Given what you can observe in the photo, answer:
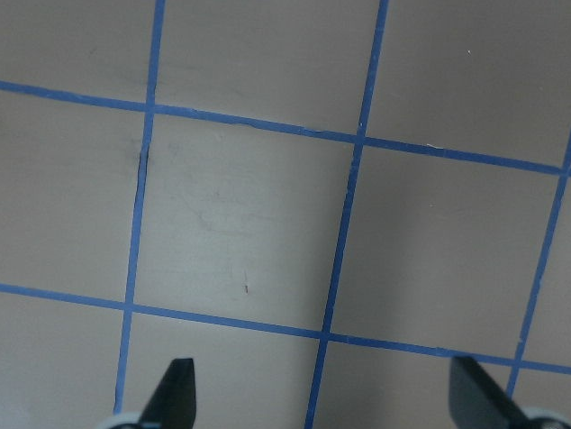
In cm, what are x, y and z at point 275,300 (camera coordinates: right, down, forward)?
(-1.2, 10.4, 50.3)

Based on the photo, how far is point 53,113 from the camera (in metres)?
0.47

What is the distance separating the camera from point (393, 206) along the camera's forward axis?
48.6 centimetres

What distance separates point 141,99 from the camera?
1.545ft

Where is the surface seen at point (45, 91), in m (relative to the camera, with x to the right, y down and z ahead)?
(-0.270, -0.139, 0.470)

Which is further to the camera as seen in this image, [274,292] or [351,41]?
[274,292]

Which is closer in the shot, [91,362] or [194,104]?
[194,104]

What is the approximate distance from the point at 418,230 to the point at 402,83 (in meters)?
0.17

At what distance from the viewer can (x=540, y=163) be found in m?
0.48

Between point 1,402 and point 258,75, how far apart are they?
0.52 m

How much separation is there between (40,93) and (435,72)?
1.460 feet

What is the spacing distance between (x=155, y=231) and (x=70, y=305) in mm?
141

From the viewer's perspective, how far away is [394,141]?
476 millimetres

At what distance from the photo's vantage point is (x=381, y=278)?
1.636 feet

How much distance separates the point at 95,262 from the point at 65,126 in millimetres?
161

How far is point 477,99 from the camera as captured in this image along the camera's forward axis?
46.8 cm

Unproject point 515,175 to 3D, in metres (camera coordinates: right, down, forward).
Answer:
(0.267, -0.045, 0.480)

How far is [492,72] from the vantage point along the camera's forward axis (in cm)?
46.4

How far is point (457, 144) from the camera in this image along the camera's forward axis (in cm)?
47.6

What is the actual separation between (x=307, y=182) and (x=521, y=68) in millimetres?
270
